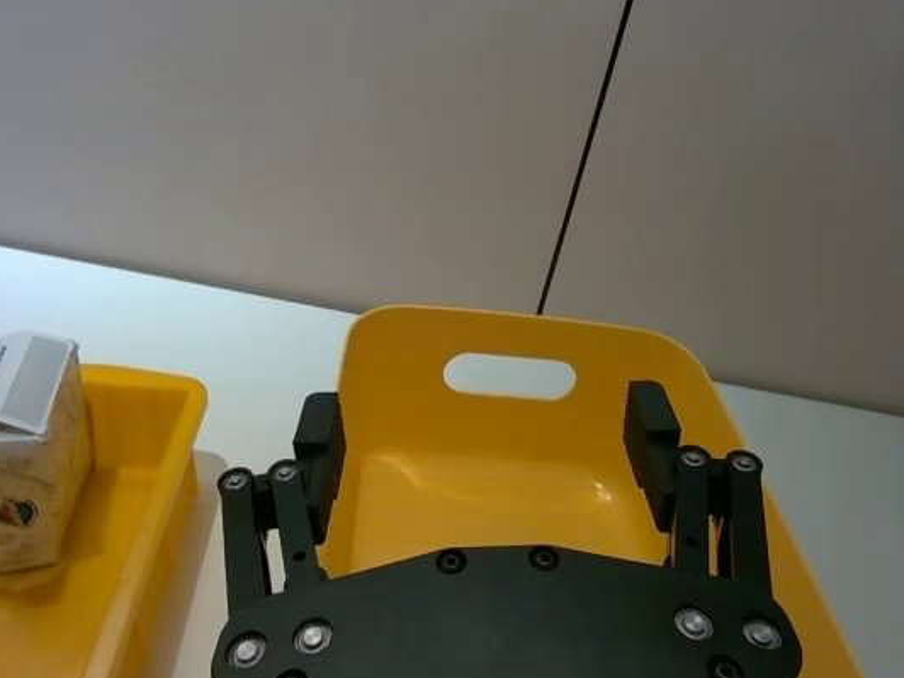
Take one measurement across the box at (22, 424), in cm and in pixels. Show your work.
True span ≈ 11.3 cm
Opposite edges: (9, 335), (43, 563)
Span in pixels = √((43 - 9)² + (563 - 335)²) = 231 px
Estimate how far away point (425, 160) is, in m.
0.47
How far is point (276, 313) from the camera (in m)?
0.53
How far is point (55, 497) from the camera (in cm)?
30.7
